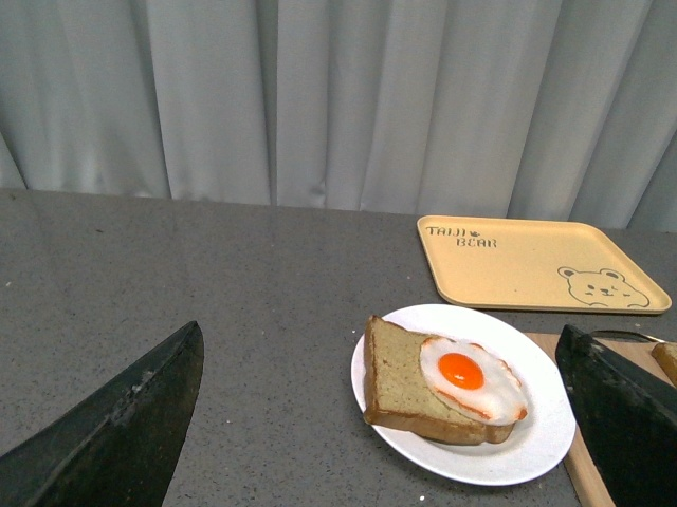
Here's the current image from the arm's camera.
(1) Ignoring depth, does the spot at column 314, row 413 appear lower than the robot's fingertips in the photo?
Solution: Yes
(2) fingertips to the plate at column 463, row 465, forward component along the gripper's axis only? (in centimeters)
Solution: About 12.6 cm
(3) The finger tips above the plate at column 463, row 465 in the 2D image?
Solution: Yes
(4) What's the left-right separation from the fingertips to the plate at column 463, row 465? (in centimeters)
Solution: 8.9 cm to the right
